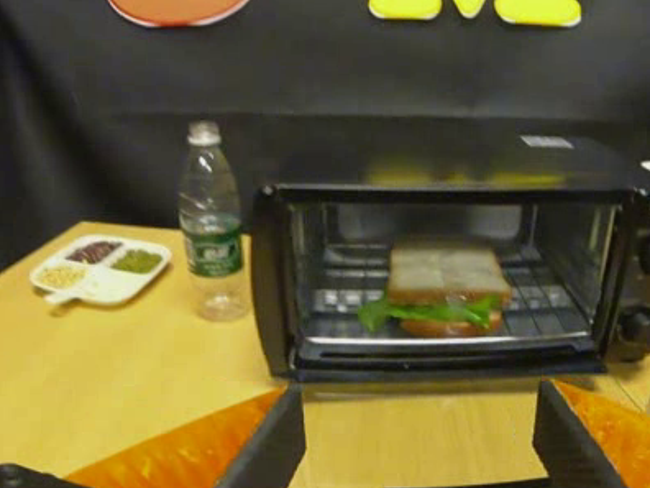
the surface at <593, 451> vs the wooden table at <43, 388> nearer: the surface at <593, 451>
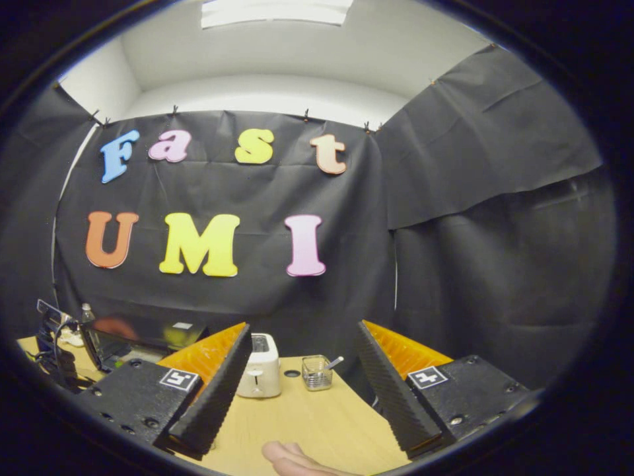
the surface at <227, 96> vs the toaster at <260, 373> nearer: the toaster at <260, 373>
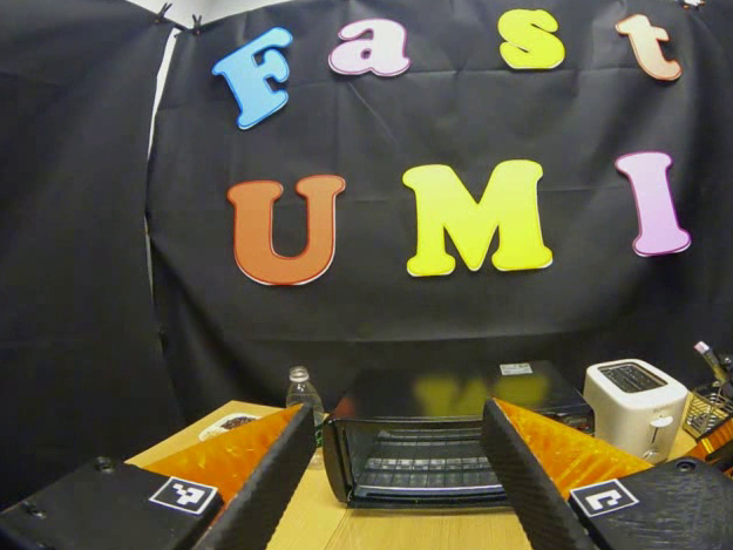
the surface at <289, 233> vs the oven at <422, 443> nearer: the oven at <422, 443>
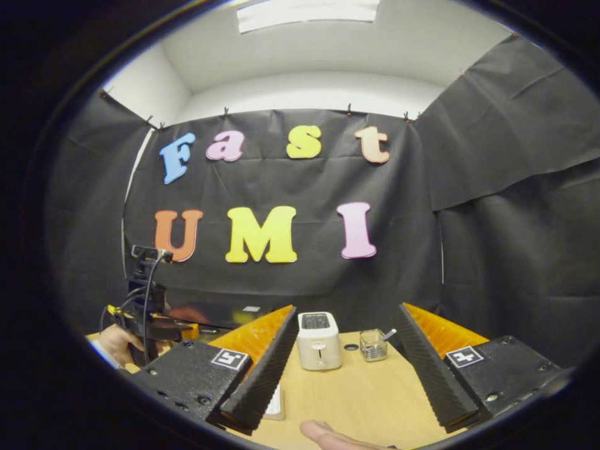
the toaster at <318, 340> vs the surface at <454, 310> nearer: the toaster at <318, 340>
